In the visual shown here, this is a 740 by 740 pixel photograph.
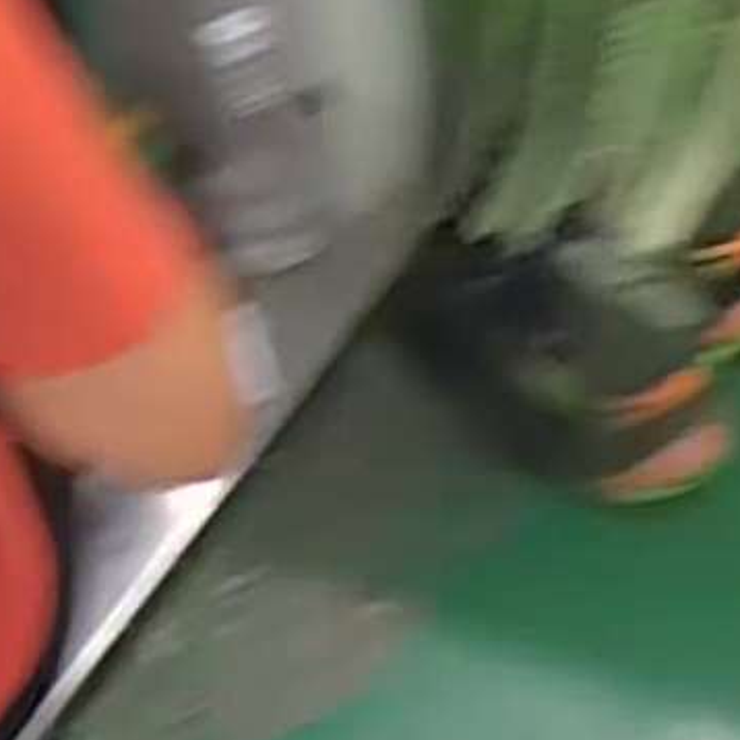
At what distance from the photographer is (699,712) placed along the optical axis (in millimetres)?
823

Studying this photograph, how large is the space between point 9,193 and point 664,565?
480 mm

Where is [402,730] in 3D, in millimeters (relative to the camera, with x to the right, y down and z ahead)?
(18, 204, 824)

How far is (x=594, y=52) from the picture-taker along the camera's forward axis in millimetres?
907

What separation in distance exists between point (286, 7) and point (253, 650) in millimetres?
415

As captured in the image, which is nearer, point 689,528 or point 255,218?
point 689,528

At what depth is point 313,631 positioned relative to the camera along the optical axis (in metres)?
0.83

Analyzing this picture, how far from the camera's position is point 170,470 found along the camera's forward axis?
23.50 inches

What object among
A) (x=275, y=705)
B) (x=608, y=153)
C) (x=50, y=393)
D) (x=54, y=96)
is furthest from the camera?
(x=608, y=153)

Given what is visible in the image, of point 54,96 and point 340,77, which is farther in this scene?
point 340,77

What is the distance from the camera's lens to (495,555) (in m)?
0.86

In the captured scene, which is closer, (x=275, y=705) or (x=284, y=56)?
(x=275, y=705)

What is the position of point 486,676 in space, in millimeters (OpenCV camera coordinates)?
(67, 176, 837)

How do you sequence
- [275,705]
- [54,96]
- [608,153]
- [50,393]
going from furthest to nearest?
1. [608,153]
2. [275,705]
3. [50,393]
4. [54,96]

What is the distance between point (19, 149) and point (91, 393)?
10.6 centimetres

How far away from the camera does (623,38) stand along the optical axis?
89.1 centimetres

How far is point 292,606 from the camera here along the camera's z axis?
0.84 m

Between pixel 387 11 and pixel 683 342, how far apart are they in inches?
12.42

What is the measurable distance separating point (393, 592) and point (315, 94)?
0.34 metres

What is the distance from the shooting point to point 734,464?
86.5 centimetres

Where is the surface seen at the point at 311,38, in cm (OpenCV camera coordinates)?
(-3.8, -21.5, 97.1)

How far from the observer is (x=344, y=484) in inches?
34.81

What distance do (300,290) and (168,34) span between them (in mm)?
196
